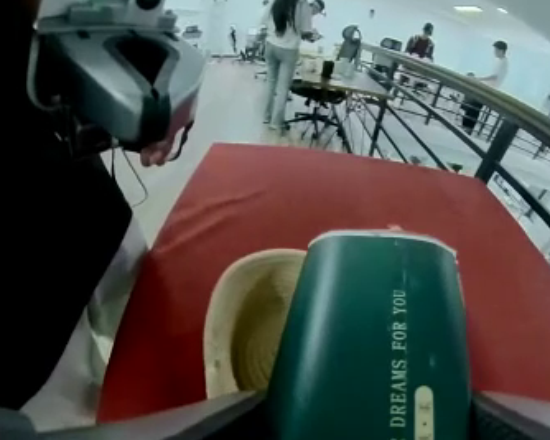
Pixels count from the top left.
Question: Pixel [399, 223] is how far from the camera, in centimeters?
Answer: 43.9 centimeters from the camera.

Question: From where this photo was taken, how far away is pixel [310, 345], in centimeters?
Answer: It's 9.8 centimeters away.

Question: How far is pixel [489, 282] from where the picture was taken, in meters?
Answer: Somewhere near 0.315 meters.

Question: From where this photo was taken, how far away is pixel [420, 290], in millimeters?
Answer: 93 millimeters or so.

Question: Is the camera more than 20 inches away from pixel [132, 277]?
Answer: no

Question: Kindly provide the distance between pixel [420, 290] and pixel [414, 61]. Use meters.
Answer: I'd say 1.751 meters.

